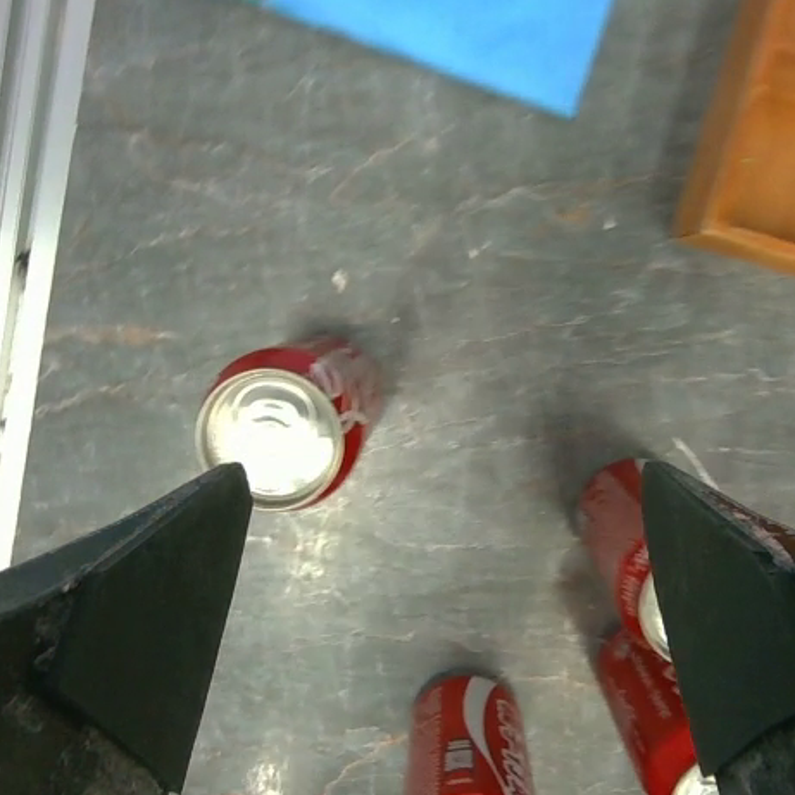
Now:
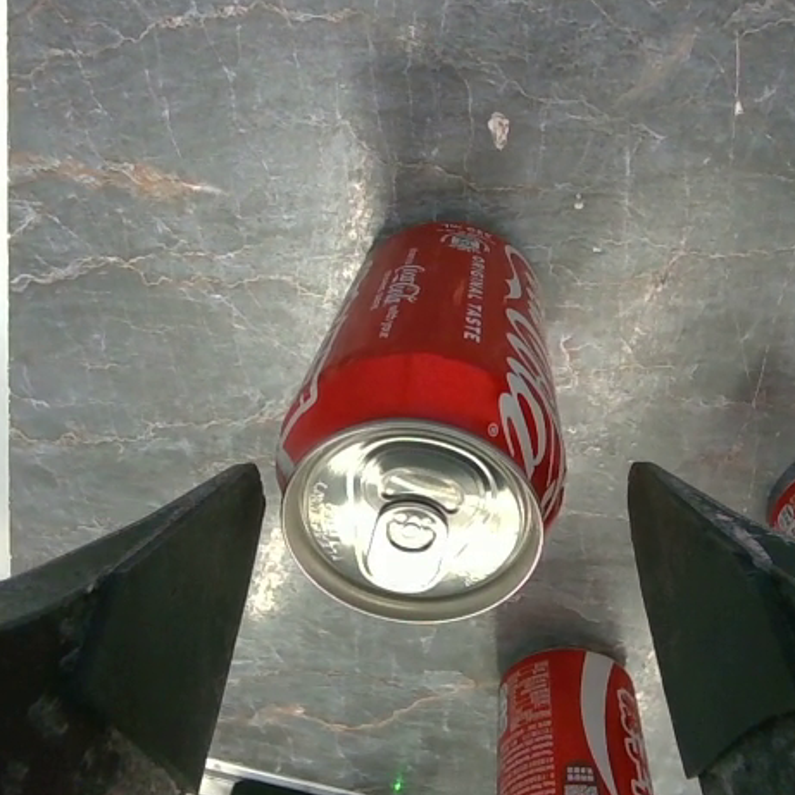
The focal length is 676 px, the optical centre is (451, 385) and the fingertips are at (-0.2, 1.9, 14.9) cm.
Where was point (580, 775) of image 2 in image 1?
[458, 745]
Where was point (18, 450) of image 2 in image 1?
[20, 548]
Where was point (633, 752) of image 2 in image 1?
[507, 735]
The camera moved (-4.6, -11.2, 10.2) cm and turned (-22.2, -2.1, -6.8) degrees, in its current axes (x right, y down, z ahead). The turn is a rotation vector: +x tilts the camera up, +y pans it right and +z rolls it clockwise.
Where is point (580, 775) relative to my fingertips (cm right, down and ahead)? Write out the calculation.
In image 1: (458, 745)
Lens distortion: small
With the camera's turn undone = (458, 745) rotated by (22.2, 2.1, 6.8) degrees = (458, 455)
Shift in y = 455 − 775 = -320 px
Pixels from centre = 455 − 385 = 70 px
Depth = (focal length × move down − pixels from centre × move ahead) / shift = (676 × (-11.2) − 70 × 10.2) / (-320) = (-7571.2 − 714) / (-320) = -8285.2 / (-320) = 25.9 cm
Right of the camera ≈ 5.0 cm
Down from the camera ≈ 15.1 cm
Offset = (right, down, depth) − fingertips = (5.0, 15.1, 25.9) − (-0.2, 1.9, 14.9) = (5.2, 13.2, 11.0) cm
Between the fingers? no
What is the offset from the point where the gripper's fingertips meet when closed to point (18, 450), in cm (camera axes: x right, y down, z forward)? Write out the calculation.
In image 1: (20, 548)
Lens distortion: small
With the camera's turn undone = (20, 548) rotated by (22.2, 2.1, 6.8) degrees = (55, 233)
Shift in y = 233 − 450 = -217 px
Pixels from centre = 233 − 385 = -152 px
Depth = (focal length × move down − pixels from centre × move ahead) / shift = (676 × (-11.2) − (-152) × 10.2) / (-217) = (-7571.2 − (-1550.4)) / (-217) = -6020.8 / (-217) = 27.7 cm
Right of the camera ≈ -18.0 cm
Down from the camera ≈ 2.7 cm
Offset = (right, down, depth) − fingertips = (-18.0, 2.7, 27.7) − (-0.2, 1.9, 14.9) = (-17.8, 0.8, 12.8) cm
Between the fingers? no
